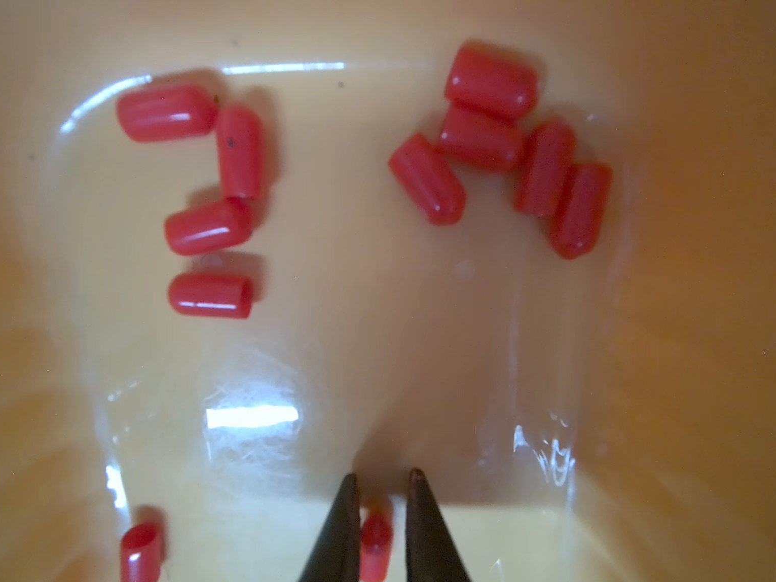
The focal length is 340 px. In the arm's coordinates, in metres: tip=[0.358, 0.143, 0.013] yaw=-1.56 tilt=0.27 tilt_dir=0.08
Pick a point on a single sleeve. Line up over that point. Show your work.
Single sleeve: at (375, 547)
Spot straight below the gripper: (384, 487)
Error right in the image ≈ -0.003 m
Error up in the image ≈ -0.015 m
Image right, in the arm's axes = (cos(yaw), sin(yaw)) = (cos(-1.56), sin(-1.56)) = (0.011, -1.000)
Image up, in the arm's axes = (-sin(yaw), cos(yaw)) = (1.000, 0.011)
Move = error right * image right + error up * image up = -0.003 * (0.011, -1.000) + (-0.015) * (1.000, 0.011) = (-0.015, 0.003) m
New position = tip + move = (0.358, 0.143) + (-0.015, 0.003) = (0.343, 0.146) m
Distance to move = sqrt((-0.015)^2 + 0.003^2) = 0.015 m
Lined up before moving (within 0.02 m)? 0.015 < 0.02, so yes
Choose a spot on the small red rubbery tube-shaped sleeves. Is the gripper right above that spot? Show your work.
Small red rubbery tube-shaped sleeves: at (484, 136)
Spot straight below the gripper: (384, 487)
Error right in the image ≈ 0.020 m
Error up in the image ≈ 0.086 m
Image right, in the arm's axes = (cos(yaw), sin(yaw)) = (cos(-1.56), sin(-1.56)) = (0.011, -1.000)
Image up, in the arm's axes = (-sin(yaw), cos(yaw)) = (1.000, 0.011)
Move = error right * image right + error up * image up = 0.020 * (0.011, -1.000) + 0.086 * (1.000, 0.011) = (0.086, -0.019) m
New position = tip + move = (0.358, 0.143) + (0.086, -0.019) = (0.444, 0.124) m
Distance to move = sqrt(0.086^2 + (-0.019)^2) = 0.088 m
Lined up (within 0.02 m)? 0.088 >= 0.02, so no
